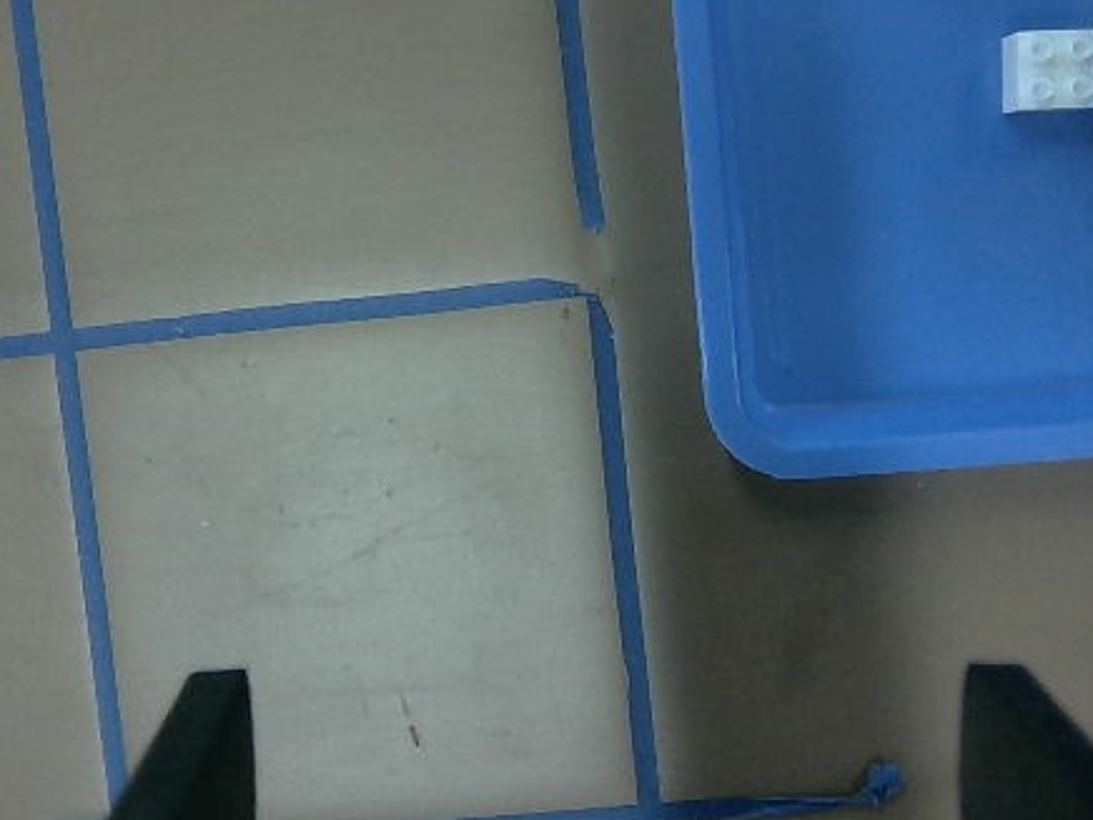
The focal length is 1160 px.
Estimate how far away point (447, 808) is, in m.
0.523
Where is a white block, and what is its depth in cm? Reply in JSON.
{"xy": [1049, 68], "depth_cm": 47.3}
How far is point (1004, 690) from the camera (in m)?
0.135
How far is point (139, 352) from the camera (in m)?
0.519
